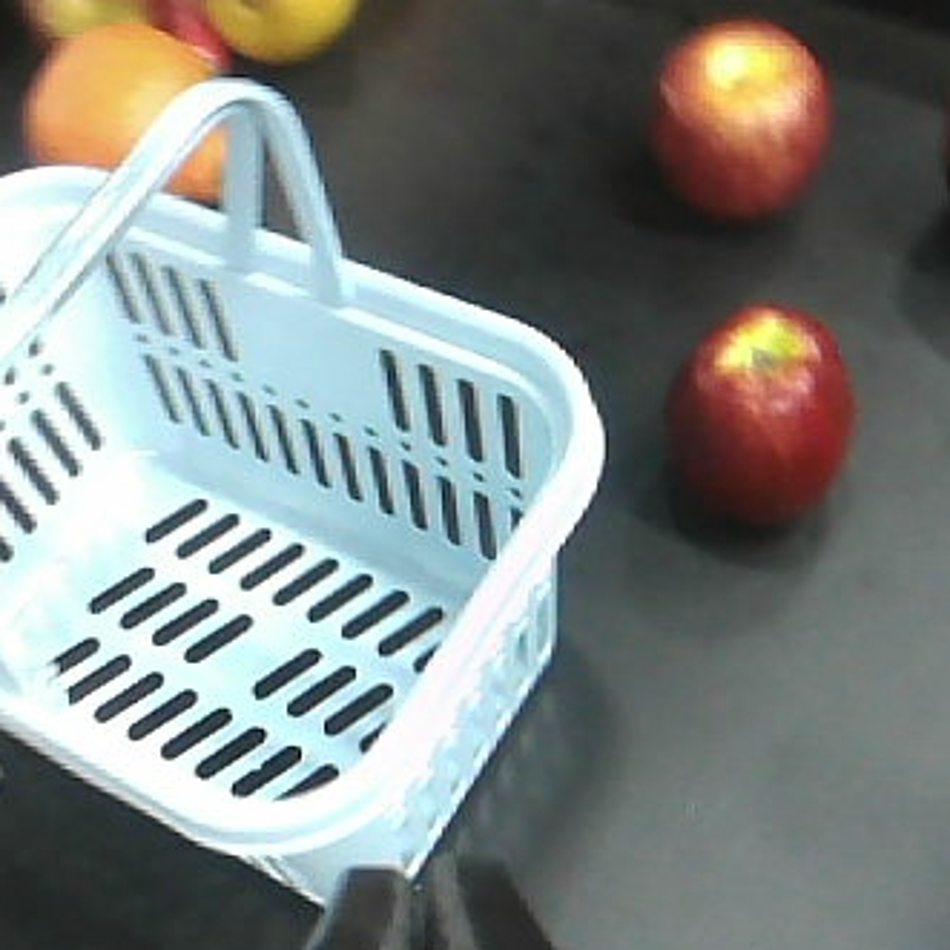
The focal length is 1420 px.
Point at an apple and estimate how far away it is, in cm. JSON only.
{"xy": [741, 127], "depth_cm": 61.6}
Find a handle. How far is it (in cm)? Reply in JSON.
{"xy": [262, 121], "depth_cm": 42.3}
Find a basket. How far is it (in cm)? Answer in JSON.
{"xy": [167, 486], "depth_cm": 63.5}
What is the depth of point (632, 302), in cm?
65.2
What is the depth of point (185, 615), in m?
0.60
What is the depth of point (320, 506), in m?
0.61
